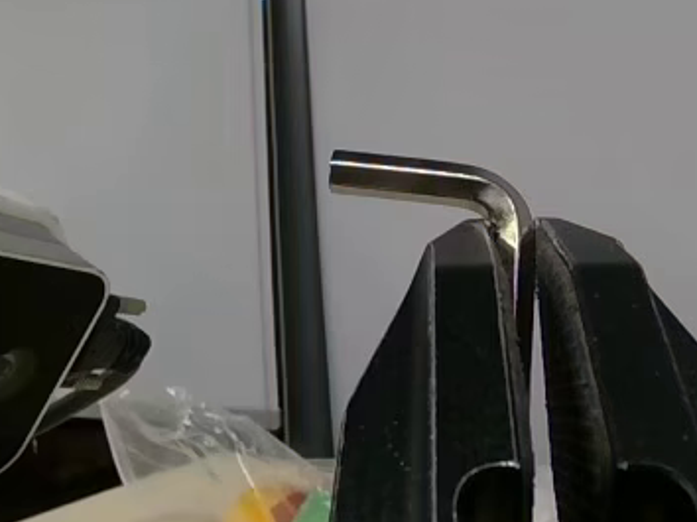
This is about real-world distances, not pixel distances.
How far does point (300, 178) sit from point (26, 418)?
775 mm

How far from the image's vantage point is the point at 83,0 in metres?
0.949

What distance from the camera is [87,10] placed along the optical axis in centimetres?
94.9

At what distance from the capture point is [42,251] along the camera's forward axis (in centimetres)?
12.7

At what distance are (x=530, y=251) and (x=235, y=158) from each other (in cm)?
83.9

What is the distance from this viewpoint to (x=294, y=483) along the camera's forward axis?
595mm

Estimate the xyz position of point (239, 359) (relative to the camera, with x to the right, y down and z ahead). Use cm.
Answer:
(-12.9, 11.8, 96.9)

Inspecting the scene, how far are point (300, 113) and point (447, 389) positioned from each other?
2.777ft

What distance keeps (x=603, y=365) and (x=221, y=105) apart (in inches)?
34.52

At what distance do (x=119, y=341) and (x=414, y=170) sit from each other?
0.085 m

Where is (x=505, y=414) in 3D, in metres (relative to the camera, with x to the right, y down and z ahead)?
(0.013, 0.012, 0.062)

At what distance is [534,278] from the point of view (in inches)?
3.45

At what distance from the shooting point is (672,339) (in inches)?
2.67

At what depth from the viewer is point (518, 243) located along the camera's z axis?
92 millimetres

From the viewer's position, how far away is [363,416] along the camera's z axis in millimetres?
67

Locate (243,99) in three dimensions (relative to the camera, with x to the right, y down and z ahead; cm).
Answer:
(-11.8, -18.4, 89.6)

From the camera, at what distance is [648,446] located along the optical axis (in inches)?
2.34
